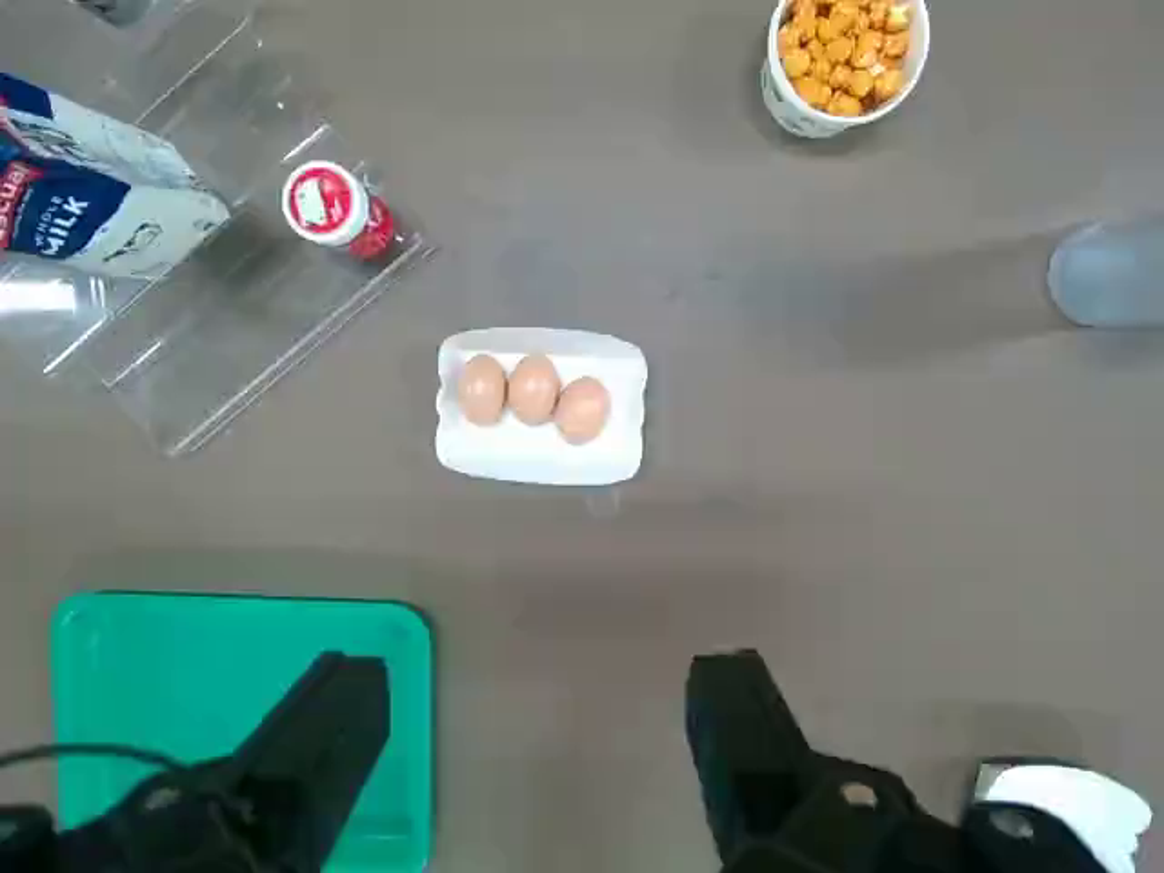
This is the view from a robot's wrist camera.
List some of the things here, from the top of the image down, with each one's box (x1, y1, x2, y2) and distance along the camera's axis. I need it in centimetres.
white snack cup: [760, 0, 931, 138]; 53.8 cm
clear plastic tray: [0, 0, 433, 455]; 60.4 cm
milk carton: [0, 73, 229, 278]; 36.2 cm
white plastic object: [280, 160, 371, 247]; 47.9 cm
white plastic object: [1048, 215, 1164, 327]; 54.5 cm
white egg tray: [435, 327, 647, 486]; 60.7 cm
brown egg: [507, 355, 562, 426]; 57.3 cm
brown egg: [457, 355, 506, 426]; 57.0 cm
brown egg: [555, 376, 611, 446]; 57.5 cm
green plastic tray: [51, 593, 433, 873]; 63.3 cm
white plastic object: [978, 766, 1151, 873]; 61.6 cm

